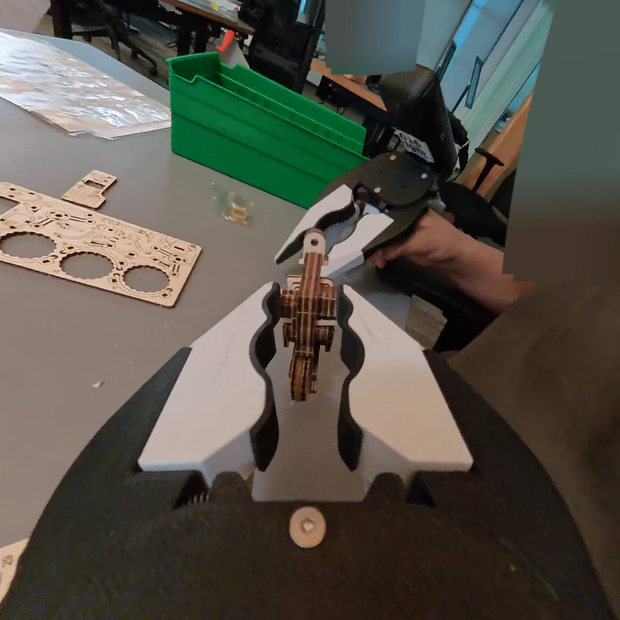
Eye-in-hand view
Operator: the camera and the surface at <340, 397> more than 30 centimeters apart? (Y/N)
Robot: N
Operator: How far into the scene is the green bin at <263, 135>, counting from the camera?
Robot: 40.4 centimeters
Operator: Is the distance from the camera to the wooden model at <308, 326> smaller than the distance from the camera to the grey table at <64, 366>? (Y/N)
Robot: Y
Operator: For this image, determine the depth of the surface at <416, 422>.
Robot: 7.1 centimeters
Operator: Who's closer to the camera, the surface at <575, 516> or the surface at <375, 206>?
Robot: The surface at <575, 516>
